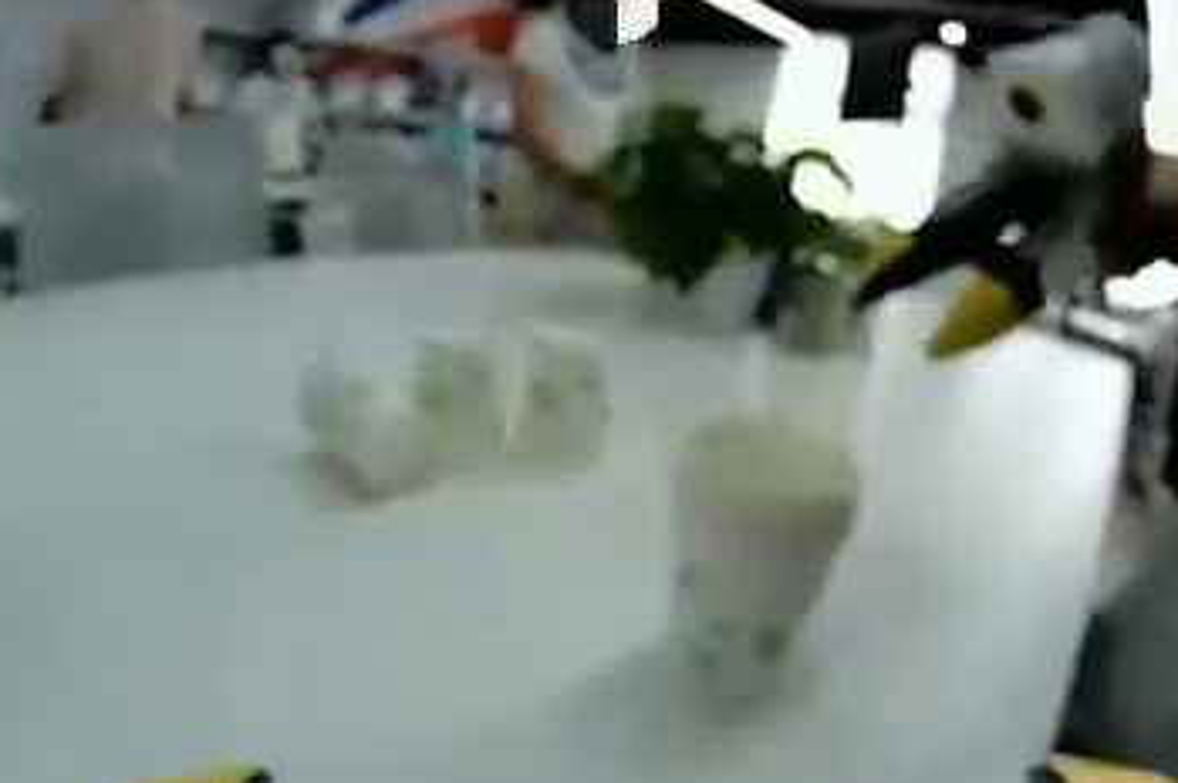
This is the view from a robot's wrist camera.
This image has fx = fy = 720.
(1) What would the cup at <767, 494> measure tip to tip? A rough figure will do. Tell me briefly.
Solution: Physically, the cup at <767, 494> is about 0.11 m in length.
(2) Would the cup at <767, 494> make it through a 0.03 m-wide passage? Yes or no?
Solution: no
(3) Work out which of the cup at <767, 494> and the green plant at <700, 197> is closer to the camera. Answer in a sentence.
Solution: In the comparison between the cup at <767, 494> and the green plant at <700, 197>, the closer to the camera is the cup.
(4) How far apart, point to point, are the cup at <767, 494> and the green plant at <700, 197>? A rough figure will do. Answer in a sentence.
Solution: Measured point to point, the cup at <767, 494> and the green plant at <700, 197> are 0.68 m apart.
